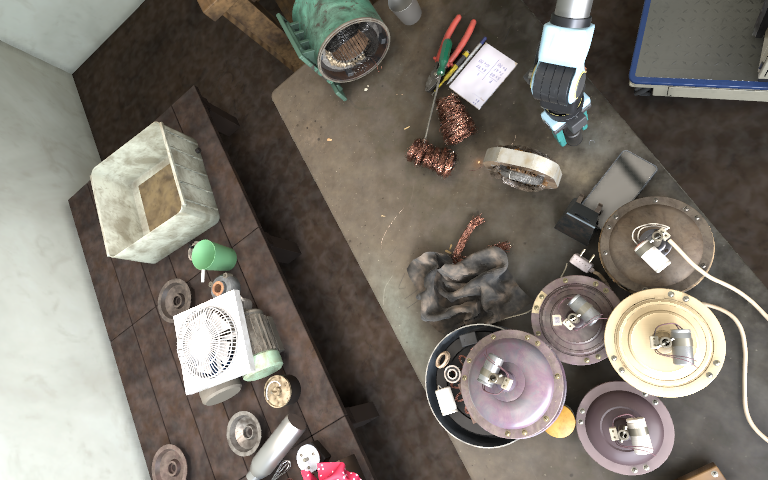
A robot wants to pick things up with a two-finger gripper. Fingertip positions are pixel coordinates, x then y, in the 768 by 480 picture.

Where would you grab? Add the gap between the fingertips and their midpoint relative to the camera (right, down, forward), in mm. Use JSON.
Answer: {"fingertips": [[565, 208], [600, 231]], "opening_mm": 80, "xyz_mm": [390, -39, 1020]}

